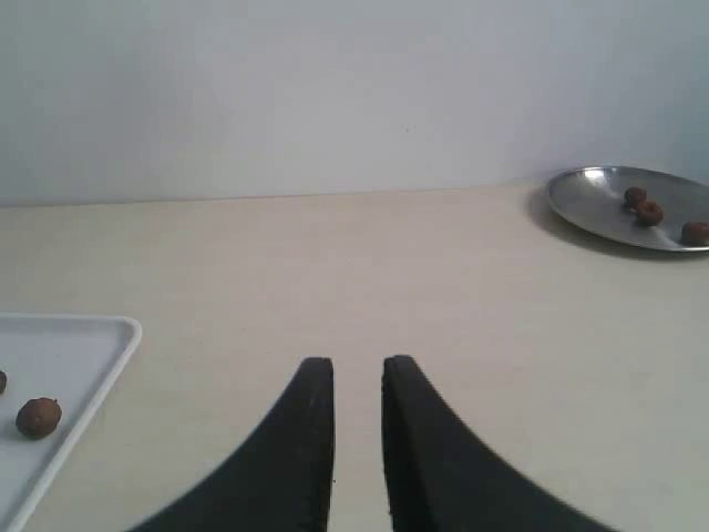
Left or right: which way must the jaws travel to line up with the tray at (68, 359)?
left
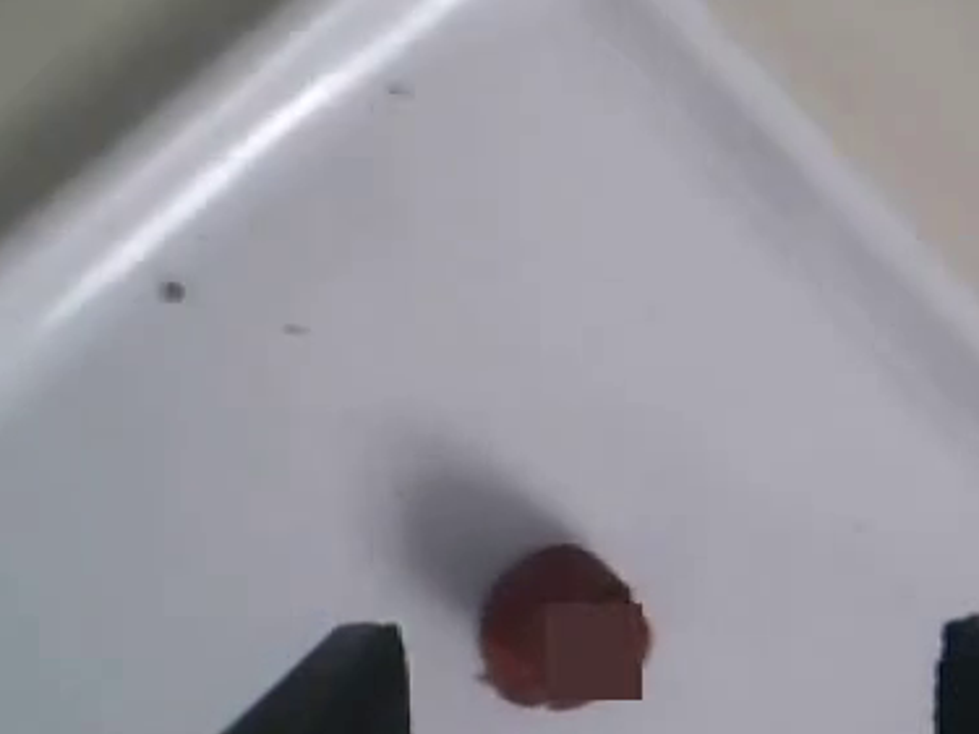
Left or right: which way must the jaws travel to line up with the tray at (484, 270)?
left
